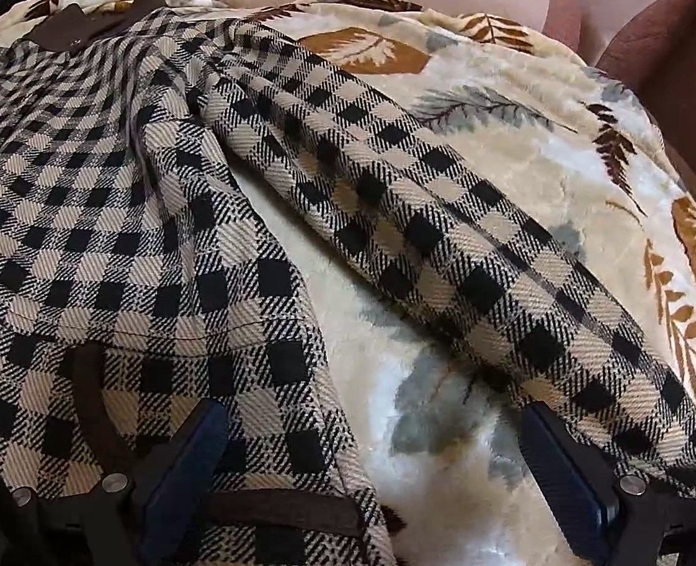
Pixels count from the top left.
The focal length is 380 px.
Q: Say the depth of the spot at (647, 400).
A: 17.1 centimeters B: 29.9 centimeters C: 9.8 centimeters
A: C
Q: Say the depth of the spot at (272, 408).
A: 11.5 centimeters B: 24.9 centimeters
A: A
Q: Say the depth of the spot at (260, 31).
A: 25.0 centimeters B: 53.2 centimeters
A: A
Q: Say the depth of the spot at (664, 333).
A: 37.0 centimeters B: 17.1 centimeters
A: B
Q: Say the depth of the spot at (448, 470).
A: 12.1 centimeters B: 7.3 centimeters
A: A
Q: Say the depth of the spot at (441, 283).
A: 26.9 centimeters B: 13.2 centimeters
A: B
